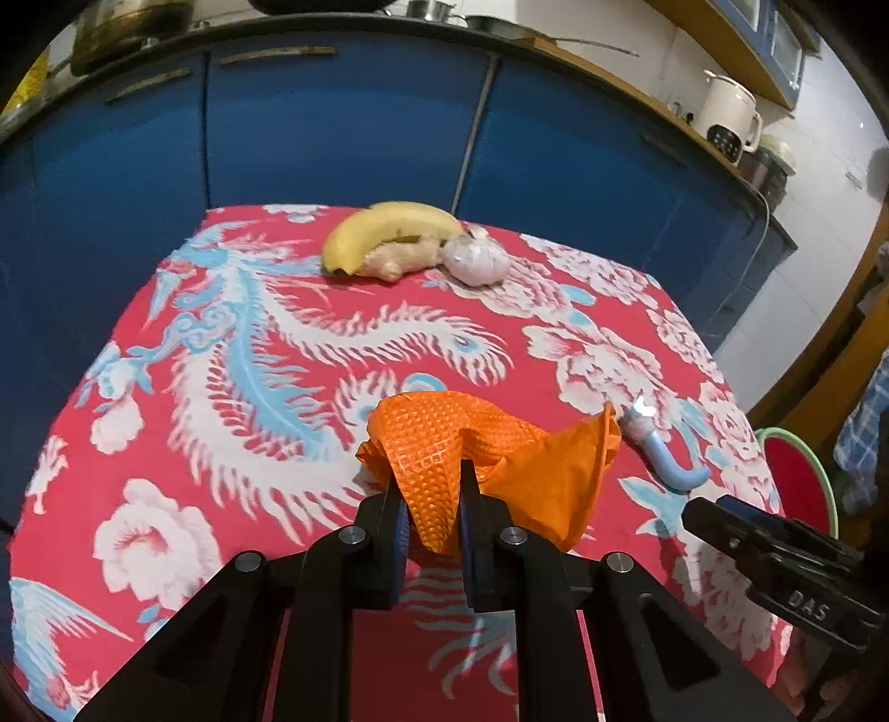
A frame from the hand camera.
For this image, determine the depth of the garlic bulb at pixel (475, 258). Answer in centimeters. Approximately 24.6cm.
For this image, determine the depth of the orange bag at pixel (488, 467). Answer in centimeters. Approximately 12.0cm.
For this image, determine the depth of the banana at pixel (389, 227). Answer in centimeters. Approximately 26.4cm.
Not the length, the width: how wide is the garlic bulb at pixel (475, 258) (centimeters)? 4.9cm
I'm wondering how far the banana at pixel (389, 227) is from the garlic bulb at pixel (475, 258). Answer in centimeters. Estimated: 7.9cm.
